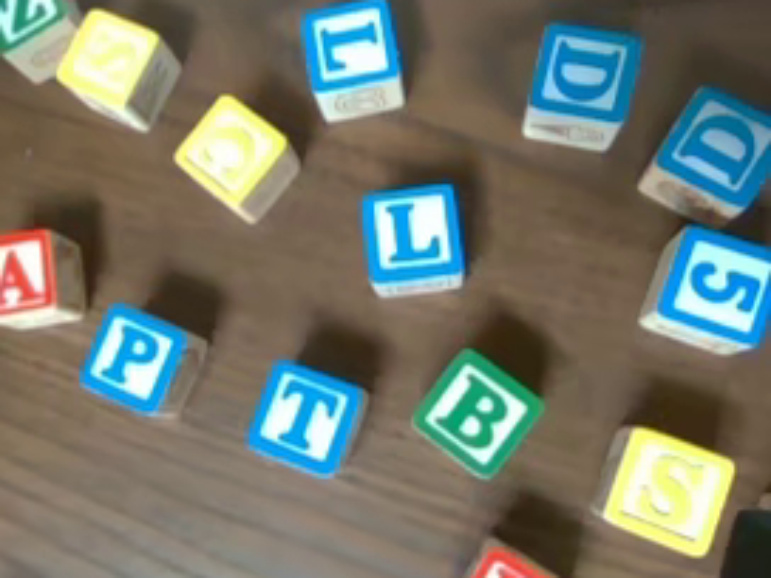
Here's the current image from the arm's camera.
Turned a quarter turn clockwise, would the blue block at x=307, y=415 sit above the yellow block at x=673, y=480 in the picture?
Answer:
yes
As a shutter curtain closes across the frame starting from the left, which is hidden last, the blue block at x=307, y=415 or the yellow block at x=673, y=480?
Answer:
the yellow block
